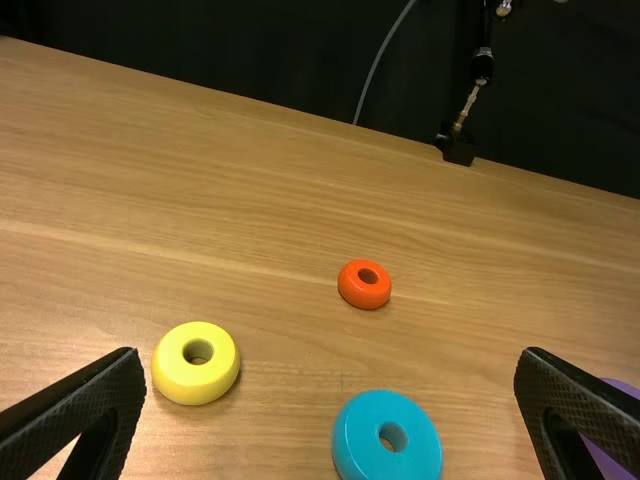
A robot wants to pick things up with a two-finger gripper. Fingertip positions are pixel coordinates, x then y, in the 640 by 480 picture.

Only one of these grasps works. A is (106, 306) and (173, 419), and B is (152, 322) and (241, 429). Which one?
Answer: B

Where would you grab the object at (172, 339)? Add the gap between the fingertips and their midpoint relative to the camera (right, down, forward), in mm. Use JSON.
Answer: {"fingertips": [[132, 370], [255, 372]], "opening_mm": 69, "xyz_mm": [-74, 78, 227]}

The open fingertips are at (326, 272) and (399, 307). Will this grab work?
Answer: Yes

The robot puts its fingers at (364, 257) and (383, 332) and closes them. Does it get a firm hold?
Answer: Yes

